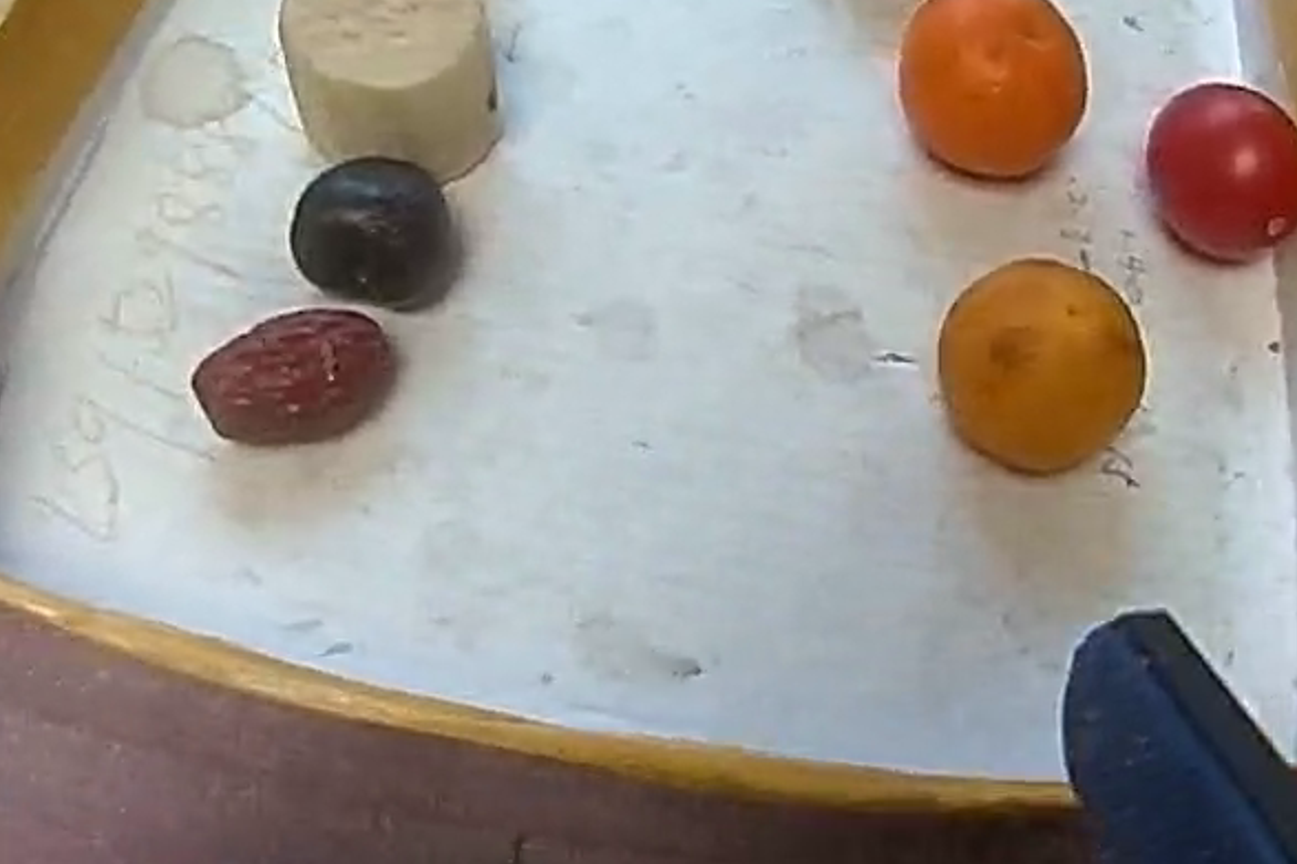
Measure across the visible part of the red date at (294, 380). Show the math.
Actual span: about 3.2 cm
Endpoints: (198, 405), (399, 354)
Apparent span = sqrt((399 - 198)^2 + (405 - 354)^2) = 207 px
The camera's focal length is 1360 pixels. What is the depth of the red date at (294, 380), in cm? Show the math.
Depth = focal length * actual span / apparent span = 1360 * 3.2 / 207 = 21.0 cm
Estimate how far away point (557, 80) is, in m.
0.26
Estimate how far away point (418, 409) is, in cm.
21.4
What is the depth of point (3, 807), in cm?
18.1
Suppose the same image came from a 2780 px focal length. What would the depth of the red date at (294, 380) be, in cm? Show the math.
Depth = focal length * actual span / apparent span = 2780 * 3.2 / 207 = 43.0 cm
